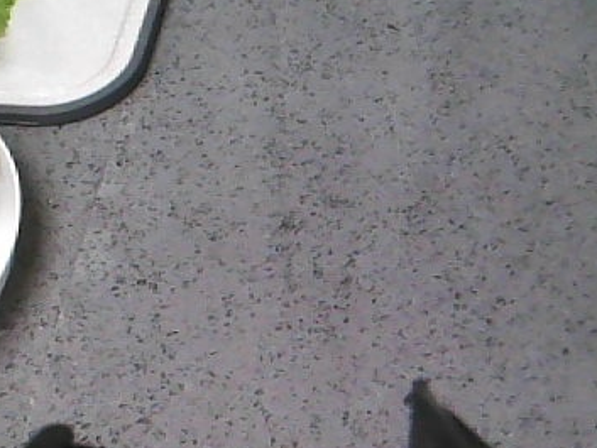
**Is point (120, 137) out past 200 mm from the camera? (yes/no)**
Yes.

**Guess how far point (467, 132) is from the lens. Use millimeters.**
372

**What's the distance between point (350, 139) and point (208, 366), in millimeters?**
126

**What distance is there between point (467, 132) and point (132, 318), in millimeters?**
167

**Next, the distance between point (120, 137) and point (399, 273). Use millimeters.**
142

